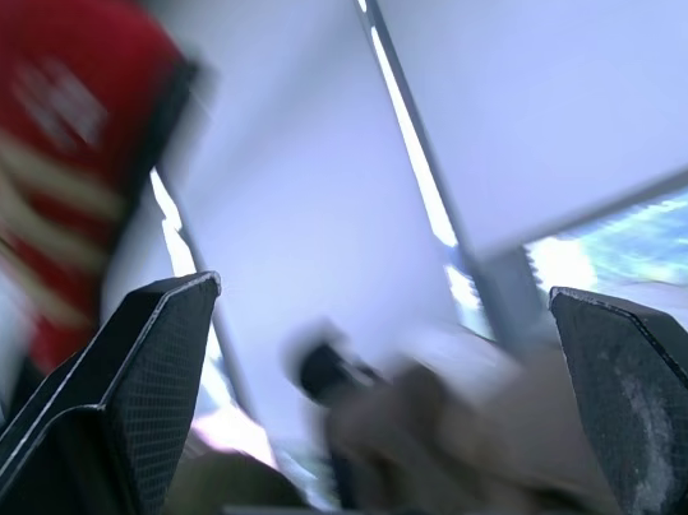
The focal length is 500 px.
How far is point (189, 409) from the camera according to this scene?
0.286 ft

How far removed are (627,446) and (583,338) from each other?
0.022 meters

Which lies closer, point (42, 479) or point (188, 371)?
point (42, 479)

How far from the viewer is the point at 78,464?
6.1 centimetres

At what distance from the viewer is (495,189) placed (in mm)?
1002

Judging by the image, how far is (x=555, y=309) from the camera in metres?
0.104

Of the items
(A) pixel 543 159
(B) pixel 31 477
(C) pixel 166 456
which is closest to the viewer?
(B) pixel 31 477

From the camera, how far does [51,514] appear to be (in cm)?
5.7

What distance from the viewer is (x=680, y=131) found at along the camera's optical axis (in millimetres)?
786

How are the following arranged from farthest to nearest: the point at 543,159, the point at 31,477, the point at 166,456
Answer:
1. the point at 543,159
2. the point at 166,456
3. the point at 31,477

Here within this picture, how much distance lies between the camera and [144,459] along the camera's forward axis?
0.069m

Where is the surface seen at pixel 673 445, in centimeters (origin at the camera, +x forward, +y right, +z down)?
(6.6, 4.5, 2.6)

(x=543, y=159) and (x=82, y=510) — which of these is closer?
(x=82, y=510)

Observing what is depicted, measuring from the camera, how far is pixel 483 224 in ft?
3.379

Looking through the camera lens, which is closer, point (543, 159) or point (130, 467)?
point (130, 467)

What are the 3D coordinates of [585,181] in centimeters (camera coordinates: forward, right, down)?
(89.1, 43.2, -13.6)

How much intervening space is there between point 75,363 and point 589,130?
961 mm

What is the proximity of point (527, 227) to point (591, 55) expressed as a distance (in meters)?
0.317

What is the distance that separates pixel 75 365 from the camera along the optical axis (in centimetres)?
6.9

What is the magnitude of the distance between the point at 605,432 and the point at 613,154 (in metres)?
0.904

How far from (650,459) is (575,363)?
0.027 m

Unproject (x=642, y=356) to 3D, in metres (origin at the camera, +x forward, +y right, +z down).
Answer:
(0.074, 0.045, 0.015)
